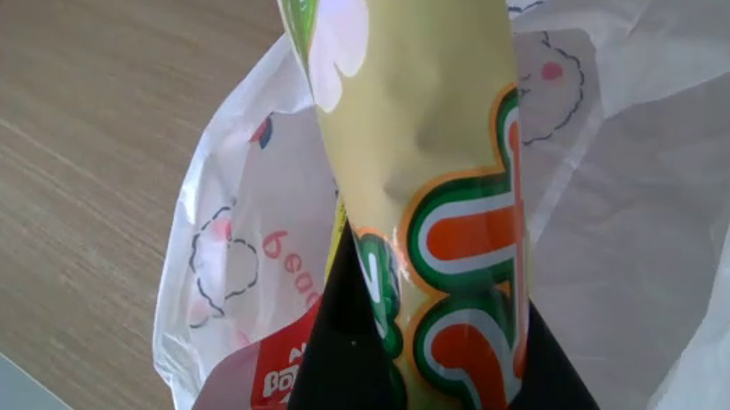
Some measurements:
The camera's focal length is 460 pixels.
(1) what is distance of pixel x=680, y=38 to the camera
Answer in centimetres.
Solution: 22.6 centimetres
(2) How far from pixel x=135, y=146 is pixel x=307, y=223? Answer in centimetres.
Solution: 15.6 centimetres
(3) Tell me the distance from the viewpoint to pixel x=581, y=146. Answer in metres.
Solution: 0.258 metres
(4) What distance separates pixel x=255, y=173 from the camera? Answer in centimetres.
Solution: 20.0 centimetres
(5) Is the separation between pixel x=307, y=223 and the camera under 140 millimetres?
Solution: No
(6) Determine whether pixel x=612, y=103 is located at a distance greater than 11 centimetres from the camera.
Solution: Yes
